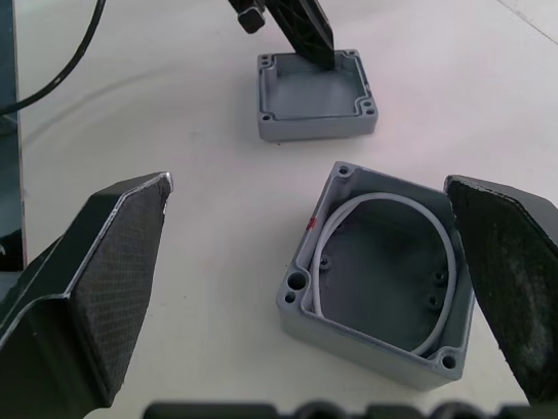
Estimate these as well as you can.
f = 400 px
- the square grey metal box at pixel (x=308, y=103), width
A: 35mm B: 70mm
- B: 70mm
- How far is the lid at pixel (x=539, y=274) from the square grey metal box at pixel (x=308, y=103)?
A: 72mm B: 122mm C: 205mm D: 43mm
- C: 205mm
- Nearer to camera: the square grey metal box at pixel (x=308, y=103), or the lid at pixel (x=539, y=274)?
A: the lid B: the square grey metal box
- A: the lid
